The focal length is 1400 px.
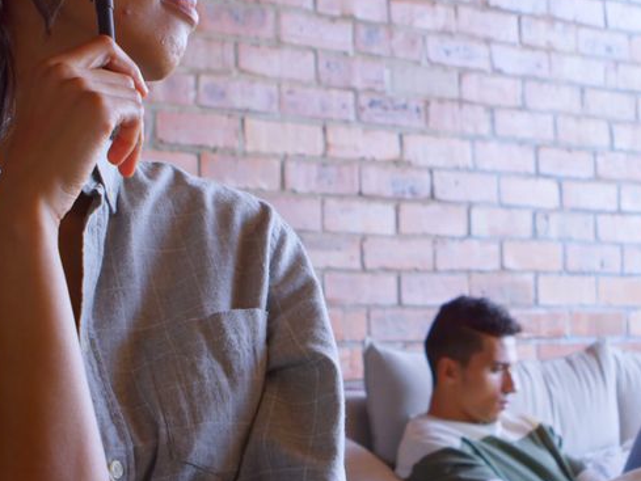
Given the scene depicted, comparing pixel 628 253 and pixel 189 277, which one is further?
pixel 628 253

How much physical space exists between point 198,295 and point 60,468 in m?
0.28

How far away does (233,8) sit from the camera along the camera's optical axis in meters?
3.13

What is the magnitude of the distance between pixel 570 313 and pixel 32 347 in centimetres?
279

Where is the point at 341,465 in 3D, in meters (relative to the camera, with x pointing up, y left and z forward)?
(-0.20, -0.02, 1.25)

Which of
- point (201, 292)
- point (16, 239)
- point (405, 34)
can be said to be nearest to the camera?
point (16, 239)

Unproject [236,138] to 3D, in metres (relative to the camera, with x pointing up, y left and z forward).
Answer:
(0.23, 0.19, 3.12)

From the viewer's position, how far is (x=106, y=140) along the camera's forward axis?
116cm

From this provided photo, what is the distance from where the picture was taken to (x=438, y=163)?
348cm

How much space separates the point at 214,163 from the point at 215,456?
73.9 inches

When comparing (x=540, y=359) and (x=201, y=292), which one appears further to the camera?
(x=540, y=359)

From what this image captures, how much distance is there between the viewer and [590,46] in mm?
3833

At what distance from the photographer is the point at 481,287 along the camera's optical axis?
3.54 metres

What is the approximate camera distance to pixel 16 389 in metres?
1.07

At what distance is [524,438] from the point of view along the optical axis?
302cm

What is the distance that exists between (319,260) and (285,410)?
1.97 metres

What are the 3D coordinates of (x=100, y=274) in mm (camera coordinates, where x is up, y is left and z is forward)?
(-31, 201, 1298)

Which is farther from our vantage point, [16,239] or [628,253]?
[628,253]

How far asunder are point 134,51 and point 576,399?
213 cm

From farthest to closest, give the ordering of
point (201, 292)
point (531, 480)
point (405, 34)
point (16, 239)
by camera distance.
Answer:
point (405, 34) > point (531, 480) > point (201, 292) > point (16, 239)

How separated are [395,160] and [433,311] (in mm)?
384

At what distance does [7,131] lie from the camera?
1359mm

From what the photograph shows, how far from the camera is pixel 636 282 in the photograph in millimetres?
3894
